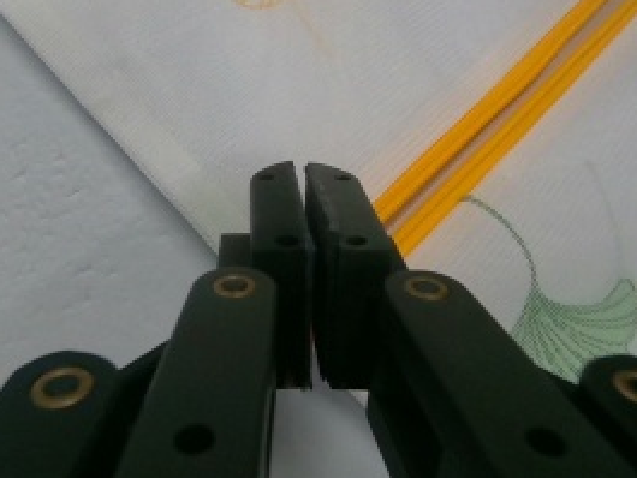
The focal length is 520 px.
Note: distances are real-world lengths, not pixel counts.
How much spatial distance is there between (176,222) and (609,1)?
155 mm

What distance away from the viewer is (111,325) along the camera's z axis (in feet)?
0.36

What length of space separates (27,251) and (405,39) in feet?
0.37

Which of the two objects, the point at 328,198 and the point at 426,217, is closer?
the point at 328,198

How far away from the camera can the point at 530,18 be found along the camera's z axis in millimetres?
164

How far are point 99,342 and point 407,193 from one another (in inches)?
3.21

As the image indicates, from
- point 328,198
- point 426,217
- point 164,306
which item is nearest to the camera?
point 328,198

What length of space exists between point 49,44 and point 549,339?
0.470 feet

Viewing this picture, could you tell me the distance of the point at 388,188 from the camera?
0.14 meters

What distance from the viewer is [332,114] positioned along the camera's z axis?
136mm

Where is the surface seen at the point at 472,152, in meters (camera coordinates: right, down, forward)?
(0.041, -0.023, 0.144)

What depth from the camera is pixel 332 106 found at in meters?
0.14

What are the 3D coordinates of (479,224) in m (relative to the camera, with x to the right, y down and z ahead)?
(0.041, -0.004, 0.138)

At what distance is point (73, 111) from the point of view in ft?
0.39

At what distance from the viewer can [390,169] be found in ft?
0.45

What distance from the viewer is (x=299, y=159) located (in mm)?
130

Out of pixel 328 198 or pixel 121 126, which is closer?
pixel 328 198

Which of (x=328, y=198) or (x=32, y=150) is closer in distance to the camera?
(x=328, y=198)

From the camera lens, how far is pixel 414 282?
3.01 inches

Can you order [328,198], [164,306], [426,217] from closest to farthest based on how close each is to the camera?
[328,198], [164,306], [426,217]

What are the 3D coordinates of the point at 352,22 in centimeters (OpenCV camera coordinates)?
(0.9, -6.1, 14.6)

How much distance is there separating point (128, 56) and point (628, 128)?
0.468 feet

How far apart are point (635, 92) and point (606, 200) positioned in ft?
0.13
